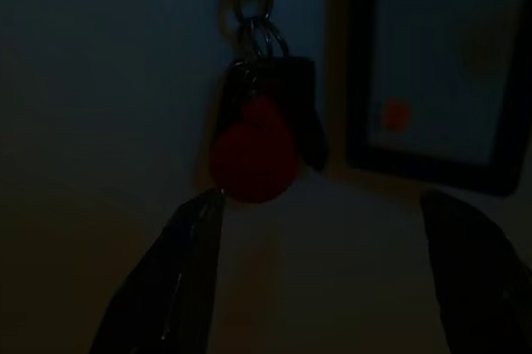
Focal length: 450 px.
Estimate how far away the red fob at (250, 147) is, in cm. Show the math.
Real span ≈ 2.9 cm
Opposite edges: (227, 129), (292, 182)
Span in the image = √((292 - 227)² + (182 - 129)²) = 84 px
Distance = focal length × real span / span in the image = 450 × 2.9 / 84 = 15.5 cm
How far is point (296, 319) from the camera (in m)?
0.203
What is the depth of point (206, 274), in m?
0.091
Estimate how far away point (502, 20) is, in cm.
11.8
